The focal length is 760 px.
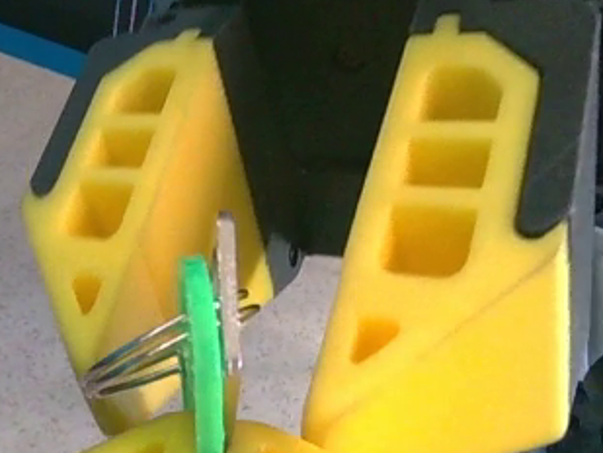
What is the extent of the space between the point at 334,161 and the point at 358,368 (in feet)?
0.25

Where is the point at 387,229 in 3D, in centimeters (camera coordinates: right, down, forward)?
(1.0, 0.0, 9.7)

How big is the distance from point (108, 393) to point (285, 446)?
0.096ft

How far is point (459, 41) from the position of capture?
0.11m

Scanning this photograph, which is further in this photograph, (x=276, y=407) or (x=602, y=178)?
(x=276, y=407)

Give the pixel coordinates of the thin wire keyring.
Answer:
(147, 354)

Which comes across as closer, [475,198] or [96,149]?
[475,198]

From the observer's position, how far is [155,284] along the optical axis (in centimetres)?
11.2

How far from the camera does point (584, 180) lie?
0.324 feet

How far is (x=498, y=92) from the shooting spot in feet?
0.35

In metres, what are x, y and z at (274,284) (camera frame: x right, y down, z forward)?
(-0.006, 0.012, 0.158)

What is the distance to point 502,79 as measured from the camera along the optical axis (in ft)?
0.34

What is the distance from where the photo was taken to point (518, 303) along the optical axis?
0.09 meters

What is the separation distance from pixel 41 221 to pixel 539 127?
72mm

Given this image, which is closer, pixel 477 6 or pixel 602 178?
pixel 477 6

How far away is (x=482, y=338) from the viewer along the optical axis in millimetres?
89

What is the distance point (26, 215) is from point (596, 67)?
8.5cm

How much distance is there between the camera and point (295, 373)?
0.56 meters

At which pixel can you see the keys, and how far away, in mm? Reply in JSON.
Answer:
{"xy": [203, 371], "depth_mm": 72}
